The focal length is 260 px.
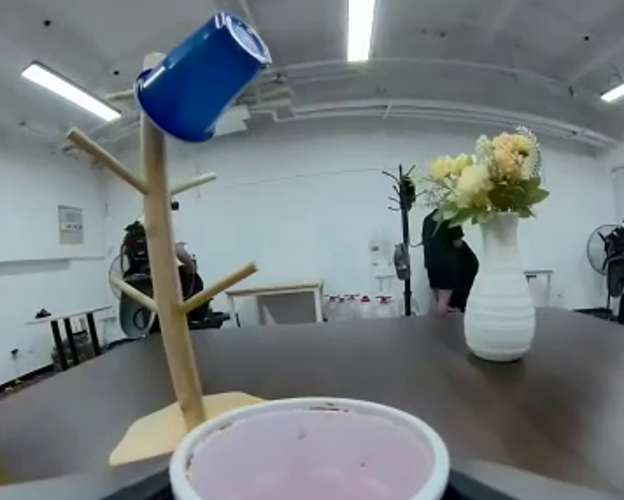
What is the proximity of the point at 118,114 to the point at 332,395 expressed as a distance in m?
3.459

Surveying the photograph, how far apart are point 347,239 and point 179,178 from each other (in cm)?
255.0

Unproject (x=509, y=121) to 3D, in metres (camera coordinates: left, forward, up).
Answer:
(-2.507, 2.991, 1.803)

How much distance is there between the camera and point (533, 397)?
196 mm

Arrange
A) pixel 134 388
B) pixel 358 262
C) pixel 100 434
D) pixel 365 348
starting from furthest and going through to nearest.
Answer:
pixel 358 262 > pixel 365 348 > pixel 134 388 > pixel 100 434

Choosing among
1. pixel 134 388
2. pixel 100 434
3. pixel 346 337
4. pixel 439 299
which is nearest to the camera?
pixel 100 434

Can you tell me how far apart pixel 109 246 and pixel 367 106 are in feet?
13.555

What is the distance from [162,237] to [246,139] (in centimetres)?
385.9

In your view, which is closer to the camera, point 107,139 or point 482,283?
point 482,283

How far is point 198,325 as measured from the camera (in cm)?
218.4

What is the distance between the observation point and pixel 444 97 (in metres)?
3.264

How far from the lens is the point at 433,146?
3.364 metres

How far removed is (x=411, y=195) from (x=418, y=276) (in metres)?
1.217

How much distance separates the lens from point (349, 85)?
335.0 cm

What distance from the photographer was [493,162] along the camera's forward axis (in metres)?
0.299

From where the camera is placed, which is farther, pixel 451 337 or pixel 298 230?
pixel 298 230

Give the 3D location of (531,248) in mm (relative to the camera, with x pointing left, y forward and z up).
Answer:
(-3043, 3122, 182)

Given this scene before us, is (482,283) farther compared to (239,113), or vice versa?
(239,113)

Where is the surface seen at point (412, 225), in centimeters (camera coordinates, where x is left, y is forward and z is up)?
(-126.0, 328.2, 34.0)

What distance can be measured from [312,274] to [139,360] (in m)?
2.999

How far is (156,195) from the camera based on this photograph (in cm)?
18.2

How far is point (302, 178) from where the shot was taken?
3.519m

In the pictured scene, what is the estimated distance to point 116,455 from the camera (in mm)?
144
